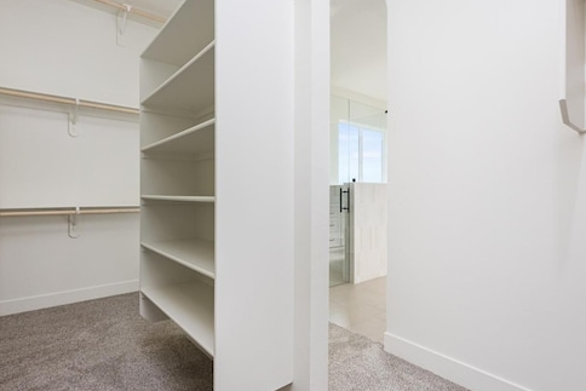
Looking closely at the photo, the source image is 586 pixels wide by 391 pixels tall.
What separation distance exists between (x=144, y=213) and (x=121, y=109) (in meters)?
1.48

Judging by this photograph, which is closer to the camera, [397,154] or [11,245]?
[397,154]

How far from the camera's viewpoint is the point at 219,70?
1.09 metres

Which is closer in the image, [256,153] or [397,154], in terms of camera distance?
[256,153]

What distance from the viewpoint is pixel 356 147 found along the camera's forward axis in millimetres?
4423

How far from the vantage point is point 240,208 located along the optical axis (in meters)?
1.14

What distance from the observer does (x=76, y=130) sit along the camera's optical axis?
2.87 m

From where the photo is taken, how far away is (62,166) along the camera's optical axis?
280 centimetres

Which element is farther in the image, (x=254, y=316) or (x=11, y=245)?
(x=11, y=245)

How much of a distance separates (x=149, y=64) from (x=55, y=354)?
198 cm

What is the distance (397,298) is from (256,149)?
142 centimetres

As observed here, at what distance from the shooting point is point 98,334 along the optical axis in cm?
219

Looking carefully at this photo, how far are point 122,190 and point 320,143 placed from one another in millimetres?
2611

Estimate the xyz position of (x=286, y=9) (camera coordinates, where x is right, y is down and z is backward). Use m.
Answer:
(-0.03, -0.77, -1.29)

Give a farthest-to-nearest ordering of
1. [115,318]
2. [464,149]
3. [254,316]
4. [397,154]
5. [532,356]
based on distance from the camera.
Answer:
1. [115,318]
2. [397,154]
3. [464,149]
4. [532,356]
5. [254,316]

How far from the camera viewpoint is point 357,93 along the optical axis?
4.79 m

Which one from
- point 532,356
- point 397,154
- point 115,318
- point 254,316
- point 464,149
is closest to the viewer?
point 254,316

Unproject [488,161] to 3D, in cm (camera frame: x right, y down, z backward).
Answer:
(101, -17, -159)

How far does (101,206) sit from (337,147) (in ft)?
9.43

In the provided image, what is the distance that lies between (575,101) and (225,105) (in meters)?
1.34

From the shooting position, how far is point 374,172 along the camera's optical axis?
4.56m

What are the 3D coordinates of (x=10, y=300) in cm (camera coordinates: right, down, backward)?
(-242, 91, -255)

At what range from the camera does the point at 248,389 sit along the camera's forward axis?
114cm
